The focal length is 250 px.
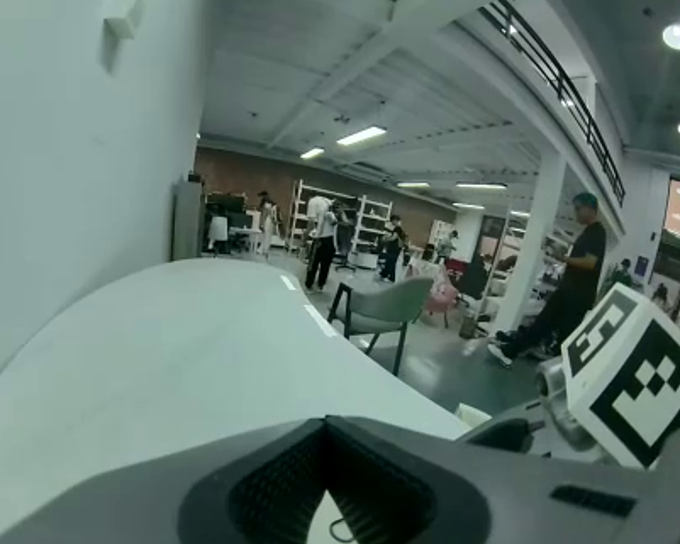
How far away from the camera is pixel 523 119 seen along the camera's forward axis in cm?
217.0

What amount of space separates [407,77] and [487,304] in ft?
11.269

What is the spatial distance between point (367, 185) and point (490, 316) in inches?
133.36

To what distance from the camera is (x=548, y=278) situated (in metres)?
3.686

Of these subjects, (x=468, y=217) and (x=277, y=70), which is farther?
(x=468, y=217)

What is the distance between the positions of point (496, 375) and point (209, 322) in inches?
99.41

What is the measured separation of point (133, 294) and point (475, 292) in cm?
495.6

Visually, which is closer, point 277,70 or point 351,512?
point 351,512

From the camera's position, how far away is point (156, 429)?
0.194 meters

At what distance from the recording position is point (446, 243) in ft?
16.279

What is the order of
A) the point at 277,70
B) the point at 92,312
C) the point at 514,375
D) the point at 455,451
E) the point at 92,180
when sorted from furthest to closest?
the point at 277,70, the point at 514,375, the point at 92,180, the point at 92,312, the point at 455,451

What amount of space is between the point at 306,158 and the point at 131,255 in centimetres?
462.6

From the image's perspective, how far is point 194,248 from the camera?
1.375m

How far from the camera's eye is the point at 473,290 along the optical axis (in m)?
4.466

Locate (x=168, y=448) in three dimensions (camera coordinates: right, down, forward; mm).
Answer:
(-160, 165, 179)

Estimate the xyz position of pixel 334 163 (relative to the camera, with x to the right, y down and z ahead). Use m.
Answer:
(-0.084, -2.145, 4.908)

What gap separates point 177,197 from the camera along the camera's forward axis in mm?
1296

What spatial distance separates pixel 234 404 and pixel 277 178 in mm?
5018

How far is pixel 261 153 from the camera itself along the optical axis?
4.561 m

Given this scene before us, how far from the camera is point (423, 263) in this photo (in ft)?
13.173

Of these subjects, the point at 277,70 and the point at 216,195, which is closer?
the point at 277,70

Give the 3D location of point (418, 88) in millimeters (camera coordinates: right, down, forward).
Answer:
(907, -2103, 2600)

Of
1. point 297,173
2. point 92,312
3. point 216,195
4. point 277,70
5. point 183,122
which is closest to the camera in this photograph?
point 92,312
